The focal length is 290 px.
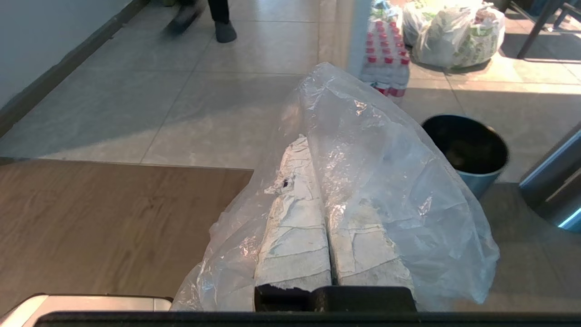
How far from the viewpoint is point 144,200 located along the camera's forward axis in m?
0.916

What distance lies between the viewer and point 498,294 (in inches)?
28.37

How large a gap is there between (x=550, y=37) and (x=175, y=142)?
6.898 ft

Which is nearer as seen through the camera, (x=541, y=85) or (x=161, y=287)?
(x=161, y=287)

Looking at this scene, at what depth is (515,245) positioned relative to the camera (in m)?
0.810

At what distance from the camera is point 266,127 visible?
1141 mm

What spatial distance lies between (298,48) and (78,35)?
1124 millimetres

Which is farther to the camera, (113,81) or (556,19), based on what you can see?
(556,19)

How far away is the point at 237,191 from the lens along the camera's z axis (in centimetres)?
93.7

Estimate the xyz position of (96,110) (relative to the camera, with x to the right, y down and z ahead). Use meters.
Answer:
(-0.816, -0.233, 1.224)

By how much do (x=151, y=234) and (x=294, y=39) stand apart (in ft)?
4.222

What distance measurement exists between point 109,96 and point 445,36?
1.542 metres

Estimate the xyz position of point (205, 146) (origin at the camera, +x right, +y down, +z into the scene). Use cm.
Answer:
(-31.1, -7.1, 107.7)

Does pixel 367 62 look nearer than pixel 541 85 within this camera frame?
Yes

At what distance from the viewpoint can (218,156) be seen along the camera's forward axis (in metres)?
1.041

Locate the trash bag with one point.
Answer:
[363, 191]

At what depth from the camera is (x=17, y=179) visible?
98.0 centimetres

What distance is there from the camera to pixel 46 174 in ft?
3.260
